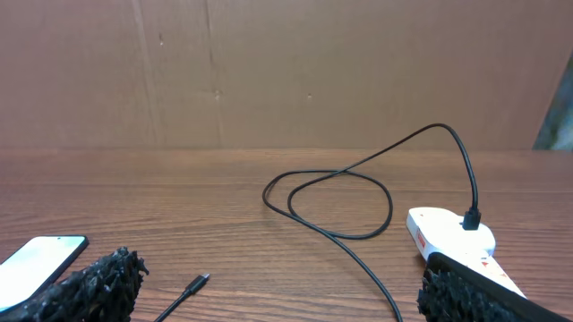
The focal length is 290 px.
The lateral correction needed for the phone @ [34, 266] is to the left.
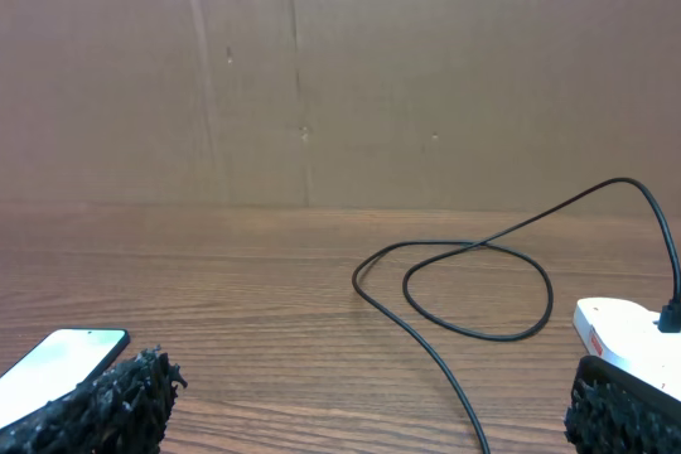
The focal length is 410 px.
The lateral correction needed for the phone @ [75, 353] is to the left.
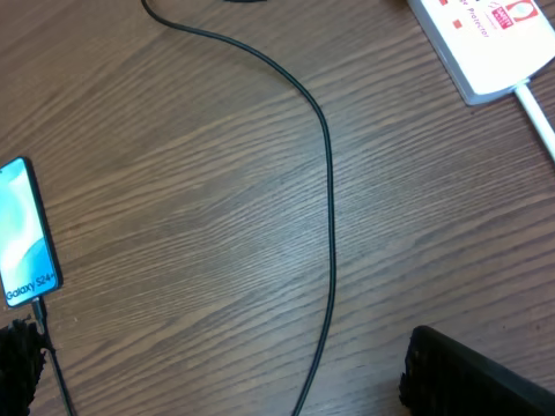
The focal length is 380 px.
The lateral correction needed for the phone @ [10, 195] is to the left.
